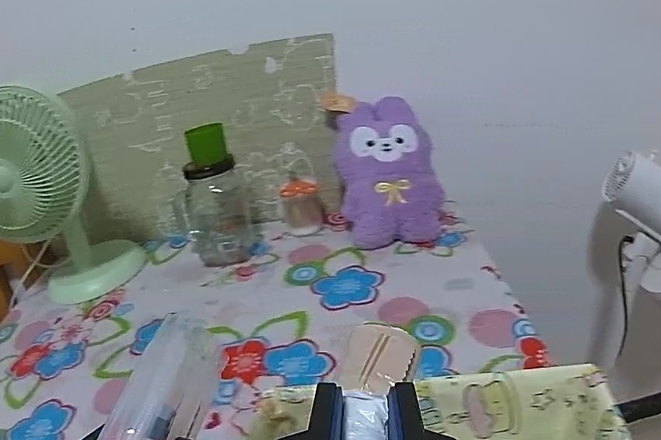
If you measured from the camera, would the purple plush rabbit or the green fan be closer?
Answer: the green fan
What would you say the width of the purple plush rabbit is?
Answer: roughly 12.4 centimetres
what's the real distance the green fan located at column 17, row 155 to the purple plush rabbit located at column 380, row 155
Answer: roughly 47.3 centimetres
